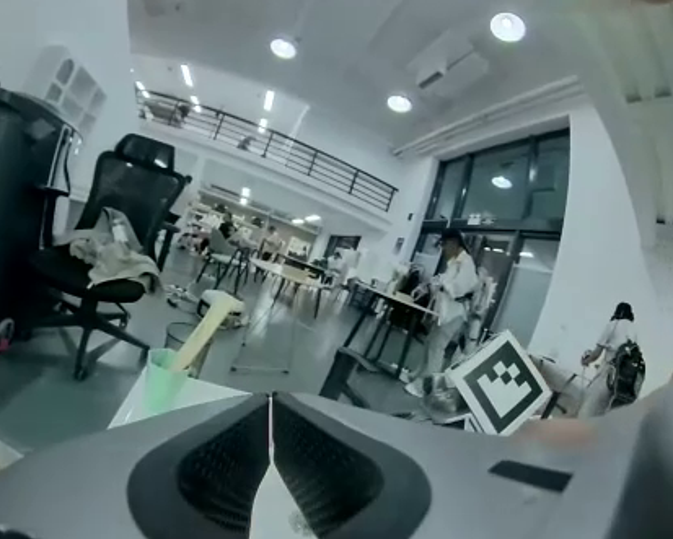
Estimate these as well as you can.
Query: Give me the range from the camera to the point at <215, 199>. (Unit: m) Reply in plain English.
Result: Estimated at 5.49 m.
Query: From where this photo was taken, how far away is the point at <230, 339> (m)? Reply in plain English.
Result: The point at <230, 339> sits about 1.73 m away.
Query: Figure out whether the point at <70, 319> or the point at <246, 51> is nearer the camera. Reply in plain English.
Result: That's the point at <70, 319>.
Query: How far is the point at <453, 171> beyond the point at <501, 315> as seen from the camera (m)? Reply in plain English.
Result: 1.88 m farther.
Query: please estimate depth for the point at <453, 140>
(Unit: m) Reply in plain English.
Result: About 5.37 m from the camera.
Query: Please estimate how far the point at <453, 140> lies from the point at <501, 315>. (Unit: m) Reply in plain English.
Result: 3.95 m
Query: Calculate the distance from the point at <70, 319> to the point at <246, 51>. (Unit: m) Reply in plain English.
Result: Somewhere around 6.46 m.
